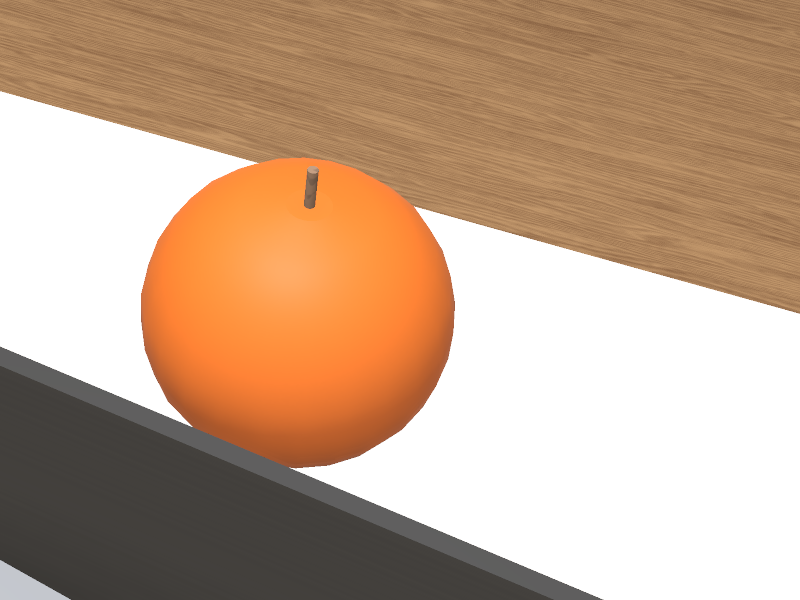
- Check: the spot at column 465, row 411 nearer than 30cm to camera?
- no
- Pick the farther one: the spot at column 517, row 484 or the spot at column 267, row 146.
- the spot at column 267, row 146
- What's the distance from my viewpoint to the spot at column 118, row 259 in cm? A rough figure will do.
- 45cm
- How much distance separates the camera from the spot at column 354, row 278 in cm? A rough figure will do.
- 36cm
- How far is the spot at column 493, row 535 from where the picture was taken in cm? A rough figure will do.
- 40cm
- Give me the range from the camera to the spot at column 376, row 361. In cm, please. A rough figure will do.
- 37cm
